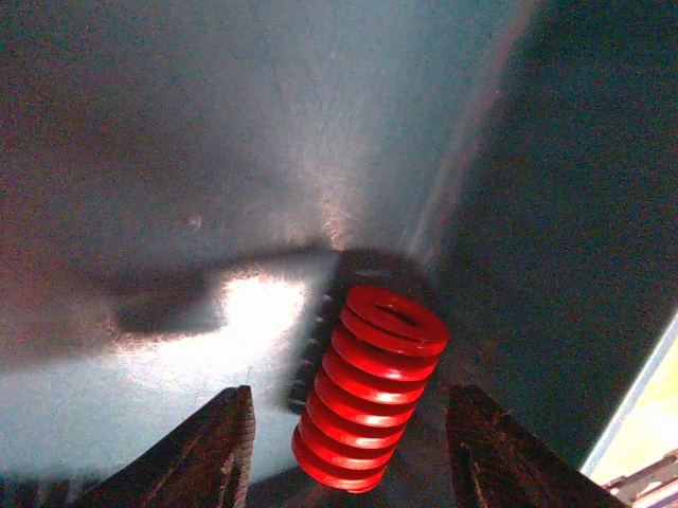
Operator: i need the depth for the spot @ [159, 159]
Roughly is fine.
Robot: roughly 9 cm
Operator: For the log: distance between the spot @ [159, 159] and the large red spring @ [371, 389]? Roughly is fine.
Robot: roughly 7 cm
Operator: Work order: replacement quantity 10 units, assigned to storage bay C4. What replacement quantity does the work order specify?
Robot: The work order specifies a replacement quantity of 10 units.
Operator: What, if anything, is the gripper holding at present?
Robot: Nothing visibly grasped
Operator: Between the spot at pixel [420, 257] and the large red spring @ [371, 389], which is nearer the lens?
Robot: the large red spring @ [371, 389]
Operator: Give me the range from the camera to the spot at pixel [250, 377]. Roughly is fine.
Robot: roughly 12 cm
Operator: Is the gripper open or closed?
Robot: Open
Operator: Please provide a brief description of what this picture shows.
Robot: A red coil spring rests on a shiny, dark bluish-grey surface near the corner of what appears to be a bin, with two dark gripper fingers on either side of it.
